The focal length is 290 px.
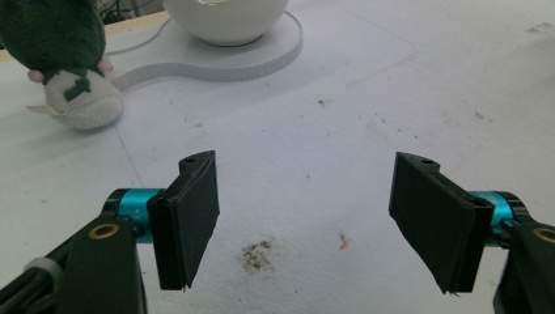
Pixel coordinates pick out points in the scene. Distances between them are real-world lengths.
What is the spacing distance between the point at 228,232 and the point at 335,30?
29.6 cm

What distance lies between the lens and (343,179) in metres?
0.211

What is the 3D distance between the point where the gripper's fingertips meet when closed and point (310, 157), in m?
0.112

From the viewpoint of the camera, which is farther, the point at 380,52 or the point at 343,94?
the point at 380,52

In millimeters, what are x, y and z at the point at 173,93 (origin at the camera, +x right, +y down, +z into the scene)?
(-101, -62, 274)

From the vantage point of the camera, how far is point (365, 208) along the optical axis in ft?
0.640

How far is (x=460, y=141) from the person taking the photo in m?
0.238

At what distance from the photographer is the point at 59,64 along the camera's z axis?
0.656ft

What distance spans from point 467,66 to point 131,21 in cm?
44.7

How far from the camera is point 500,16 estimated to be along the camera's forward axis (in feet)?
1.308

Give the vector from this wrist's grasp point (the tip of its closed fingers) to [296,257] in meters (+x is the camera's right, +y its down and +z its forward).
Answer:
(0.002, 0.053, 0.059)

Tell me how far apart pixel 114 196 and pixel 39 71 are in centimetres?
18.6

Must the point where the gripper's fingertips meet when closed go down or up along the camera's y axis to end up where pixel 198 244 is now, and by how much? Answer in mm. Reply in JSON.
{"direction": "down", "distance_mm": 18}

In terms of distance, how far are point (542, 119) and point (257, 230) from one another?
0.914 feet

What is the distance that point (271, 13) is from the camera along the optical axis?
27.4 cm

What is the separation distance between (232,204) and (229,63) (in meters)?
0.157

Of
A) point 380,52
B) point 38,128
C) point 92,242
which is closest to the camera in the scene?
point 92,242

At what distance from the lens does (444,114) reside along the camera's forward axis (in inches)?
10.26

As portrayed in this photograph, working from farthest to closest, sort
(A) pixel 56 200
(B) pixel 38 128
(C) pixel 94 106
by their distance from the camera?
1. (B) pixel 38 128
2. (C) pixel 94 106
3. (A) pixel 56 200

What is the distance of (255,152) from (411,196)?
148 mm

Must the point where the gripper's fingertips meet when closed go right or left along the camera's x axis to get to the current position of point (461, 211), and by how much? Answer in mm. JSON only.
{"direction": "right", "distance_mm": 37}

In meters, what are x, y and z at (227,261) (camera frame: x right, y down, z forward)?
(-0.030, 0.062, 0.170)

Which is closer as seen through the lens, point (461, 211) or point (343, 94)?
point (461, 211)

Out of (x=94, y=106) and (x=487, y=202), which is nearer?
(x=487, y=202)

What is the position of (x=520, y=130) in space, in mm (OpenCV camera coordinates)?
(214, -24, 248)

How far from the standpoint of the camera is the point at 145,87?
0.280m

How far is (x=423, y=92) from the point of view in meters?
0.281
